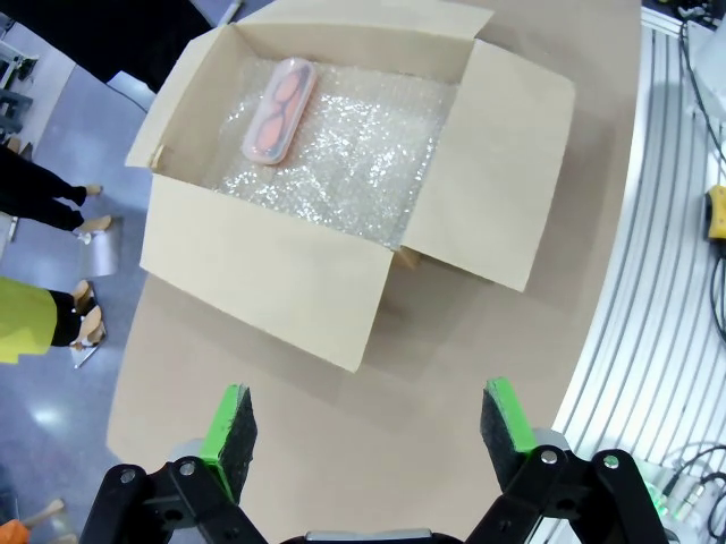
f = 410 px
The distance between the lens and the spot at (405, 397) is 0.449 m.
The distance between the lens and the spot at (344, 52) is 0.499 m.
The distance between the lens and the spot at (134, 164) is 0.515 m.
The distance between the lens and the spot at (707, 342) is 0.453 m.
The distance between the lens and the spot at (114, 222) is 1.891 m.
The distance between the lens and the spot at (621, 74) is 0.421 m.
